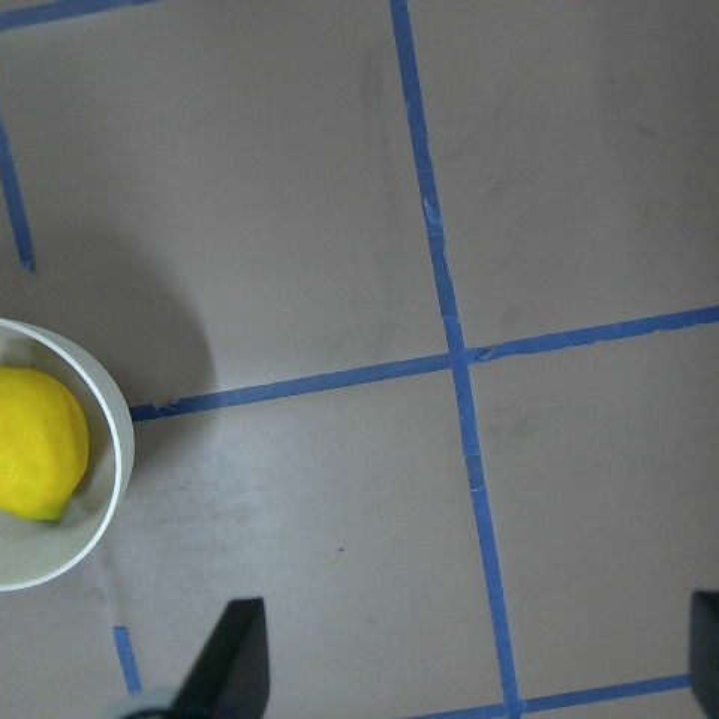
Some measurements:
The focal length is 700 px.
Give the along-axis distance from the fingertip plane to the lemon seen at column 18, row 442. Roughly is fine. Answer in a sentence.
The along-axis distance from the fingertips to the lemon seen at column 18, row 442 works out to 22 cm.
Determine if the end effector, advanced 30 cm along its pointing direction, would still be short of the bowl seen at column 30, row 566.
no
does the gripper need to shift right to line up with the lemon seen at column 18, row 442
no
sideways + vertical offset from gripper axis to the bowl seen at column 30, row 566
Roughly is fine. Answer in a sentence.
To line the gripper up with the bowl seen at column 30, row 566 in its own frame, it should move 23 cm left and 8 cm down.
